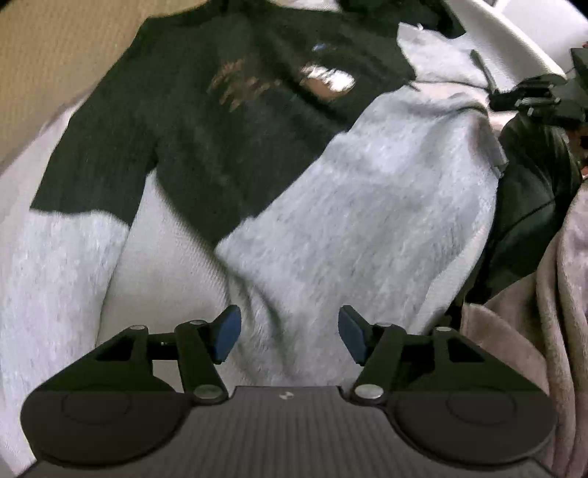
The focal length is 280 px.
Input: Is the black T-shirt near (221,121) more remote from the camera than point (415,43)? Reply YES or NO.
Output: NO
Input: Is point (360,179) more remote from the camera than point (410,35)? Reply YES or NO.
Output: NO
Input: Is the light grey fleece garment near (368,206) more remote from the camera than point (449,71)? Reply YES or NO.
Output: NO
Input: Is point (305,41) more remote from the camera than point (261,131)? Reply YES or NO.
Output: YES
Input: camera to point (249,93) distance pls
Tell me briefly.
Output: About 298mm.
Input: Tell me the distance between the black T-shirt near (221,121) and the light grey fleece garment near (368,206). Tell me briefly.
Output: Roughly 187mm in a straight line.
